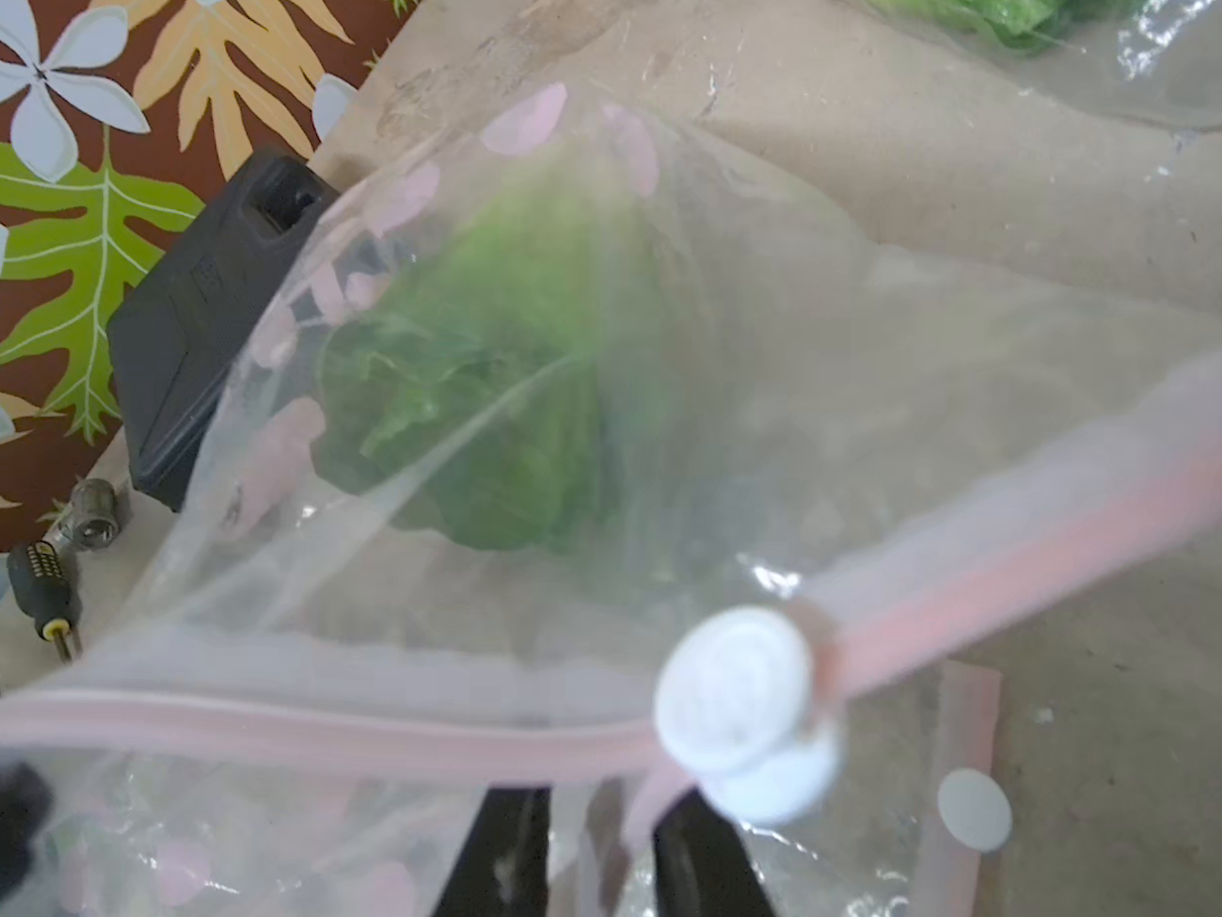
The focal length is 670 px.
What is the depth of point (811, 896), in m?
0.178
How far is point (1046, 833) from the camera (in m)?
0.162
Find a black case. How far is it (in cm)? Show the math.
Pixel: (183, 321)
Endpoints: (127, 448), (276, 152)
Apparent size = √((276 - 127)² + (448 - 152)²) = 331 px
Actual size ≈ 21.9 cm
Distance = focal length × actual size / apparent size = 670 × 21.9 / 331 = 44.3 cm
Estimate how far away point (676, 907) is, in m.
0.065
